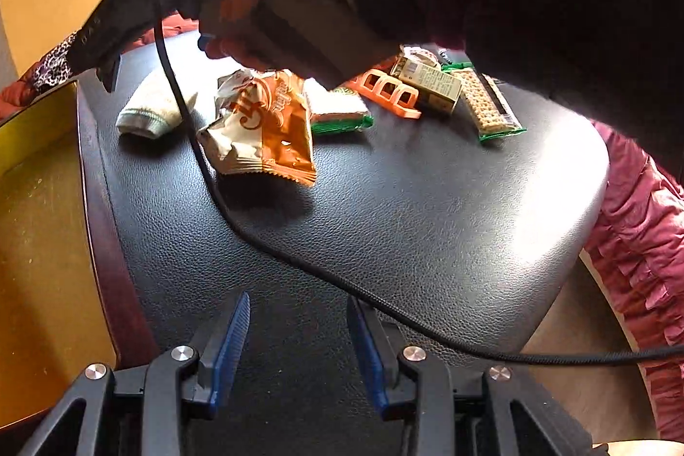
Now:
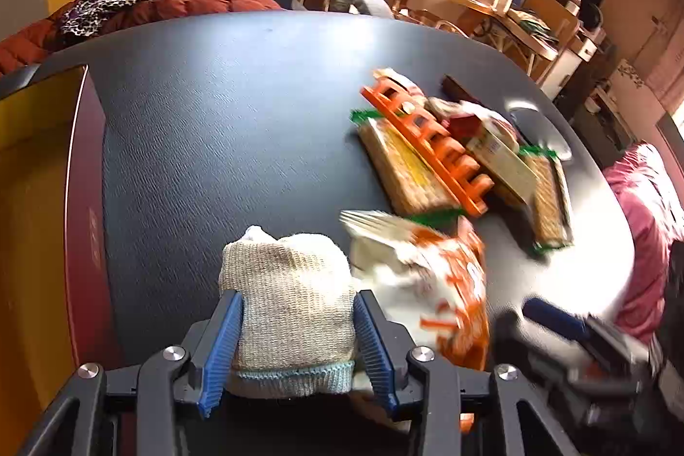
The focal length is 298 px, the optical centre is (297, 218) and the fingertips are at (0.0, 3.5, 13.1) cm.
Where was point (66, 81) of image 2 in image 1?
[59, 96]
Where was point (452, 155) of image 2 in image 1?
[373, 78]
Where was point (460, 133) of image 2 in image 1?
[381, 66]
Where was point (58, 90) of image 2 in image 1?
[53, 105]
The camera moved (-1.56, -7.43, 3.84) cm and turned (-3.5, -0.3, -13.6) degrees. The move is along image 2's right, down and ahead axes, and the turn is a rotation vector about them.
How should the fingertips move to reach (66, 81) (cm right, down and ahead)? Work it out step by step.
In image 1: (59, 96)
Lens distortion: too large to triangulate
Depth by eye ≈ 15.9 cm
Right of the camera ≈ -17.7 cm
Down from the camera ≈ -10.5 cm
Offset = (right, down, depth) - fingertips = (-17.7, -10.5, 15.9) - (0.0, 3.5, 13.1) = (-17.7, -14.0, 2.8) cm
If I closed now, would that point be between the fingertips? no
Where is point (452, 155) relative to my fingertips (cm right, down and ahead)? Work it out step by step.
In image 1: (373, 78)
Lens distortion: too large to triangulate
Depth by eye ≈ 19.4 cm
Right of the camera ≈ 11.4 cm
Down from the camera ≈ -4.6 cm
Offset = (right, down, depth) - fingertips = (11.4, -4.6, 19.4) - (0.0, 3.5, 13.1) = (11.4, -8.1, 6.3) cm
If I closed now, would that point be between the fingertips? no
